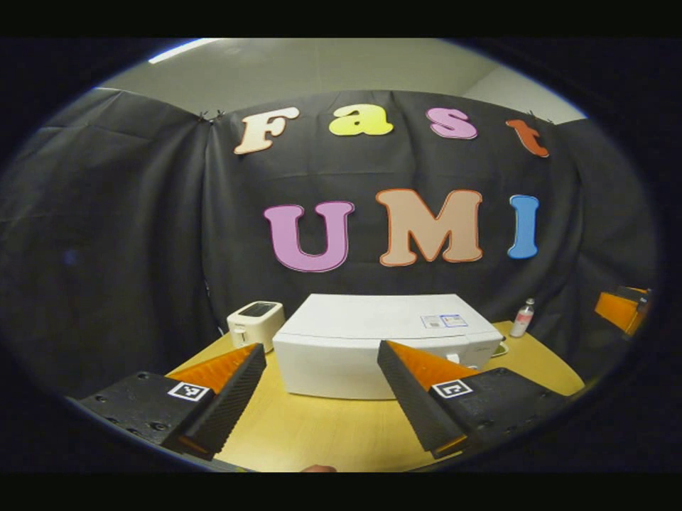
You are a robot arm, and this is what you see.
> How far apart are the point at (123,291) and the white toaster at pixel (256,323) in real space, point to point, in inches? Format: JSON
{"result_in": 17.3}
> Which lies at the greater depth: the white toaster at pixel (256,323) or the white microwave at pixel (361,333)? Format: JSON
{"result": "white toaster"}
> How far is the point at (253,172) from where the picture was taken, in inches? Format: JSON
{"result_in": 29.7}
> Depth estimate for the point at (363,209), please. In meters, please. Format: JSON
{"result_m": 0.708}
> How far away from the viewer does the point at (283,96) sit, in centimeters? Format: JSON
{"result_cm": 72.1}
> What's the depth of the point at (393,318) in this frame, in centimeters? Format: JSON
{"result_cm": 43.4}
